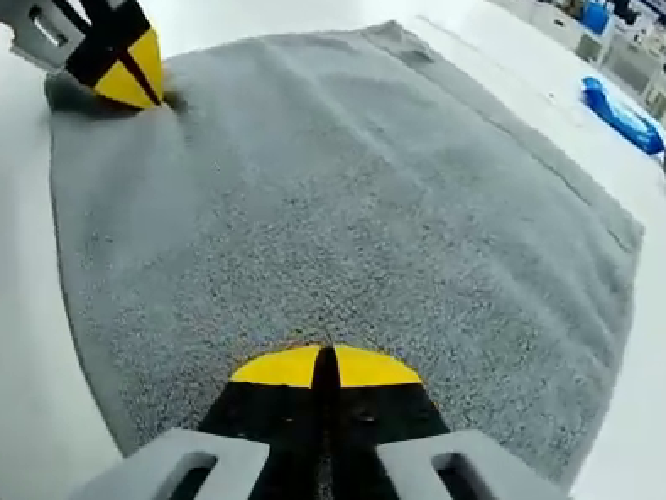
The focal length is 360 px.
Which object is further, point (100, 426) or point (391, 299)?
point (391, 299)

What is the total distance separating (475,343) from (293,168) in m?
0.122

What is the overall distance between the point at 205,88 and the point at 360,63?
0.464 feet

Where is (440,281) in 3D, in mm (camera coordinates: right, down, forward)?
(49, 15, 159)

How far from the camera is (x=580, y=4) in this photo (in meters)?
2.144

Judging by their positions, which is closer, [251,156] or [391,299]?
[391,299]

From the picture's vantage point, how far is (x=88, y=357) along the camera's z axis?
0.335 ft

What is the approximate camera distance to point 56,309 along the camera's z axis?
0.352ft

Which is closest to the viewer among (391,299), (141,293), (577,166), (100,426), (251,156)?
(100,426)

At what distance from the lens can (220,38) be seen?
25.3cm

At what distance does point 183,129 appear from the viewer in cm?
17.6

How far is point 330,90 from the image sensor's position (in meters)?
0.232

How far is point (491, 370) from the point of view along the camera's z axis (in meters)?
0.137

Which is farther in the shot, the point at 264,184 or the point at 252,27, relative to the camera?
the point at 252,27

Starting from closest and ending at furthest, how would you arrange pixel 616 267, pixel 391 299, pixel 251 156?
pixel 391 299, pixel 251 156, pixel 616 267

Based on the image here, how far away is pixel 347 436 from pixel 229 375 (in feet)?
0.198

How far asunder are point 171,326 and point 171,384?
0.072 ft

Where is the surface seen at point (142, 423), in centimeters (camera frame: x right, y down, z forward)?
(-6.1, 6.1, 9.6)

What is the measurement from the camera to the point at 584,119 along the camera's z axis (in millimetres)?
367

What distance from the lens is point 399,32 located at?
35.5cm

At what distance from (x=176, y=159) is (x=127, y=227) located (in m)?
0.047

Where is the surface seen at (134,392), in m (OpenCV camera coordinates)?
(-0.066, 0.052, 0.101)

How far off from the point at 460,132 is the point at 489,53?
0.923ft
